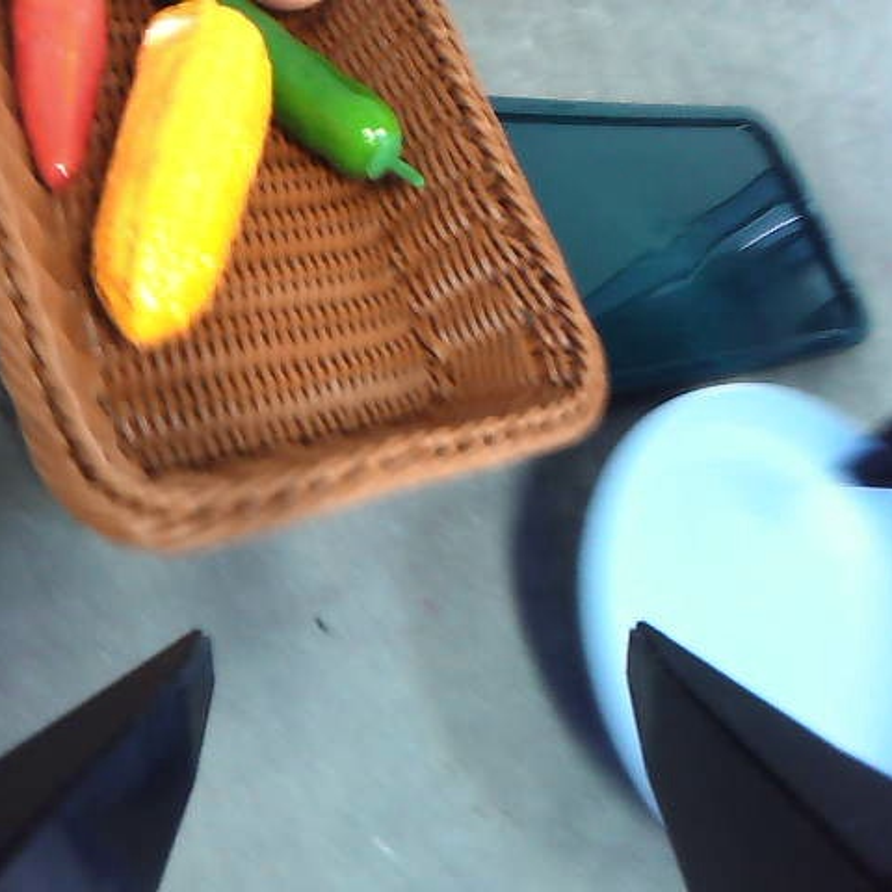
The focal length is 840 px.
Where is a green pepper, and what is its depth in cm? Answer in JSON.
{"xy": [326, 103], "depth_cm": 33.2}
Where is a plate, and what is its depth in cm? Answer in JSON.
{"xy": [762, 560], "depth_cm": 39.9}
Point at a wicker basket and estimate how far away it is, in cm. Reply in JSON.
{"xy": [318, 467], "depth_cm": 24.7}
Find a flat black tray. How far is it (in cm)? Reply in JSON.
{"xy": [669, 223], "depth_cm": 46.2}
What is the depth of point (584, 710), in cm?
33.1
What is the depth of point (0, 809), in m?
0.08
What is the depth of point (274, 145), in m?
0.35
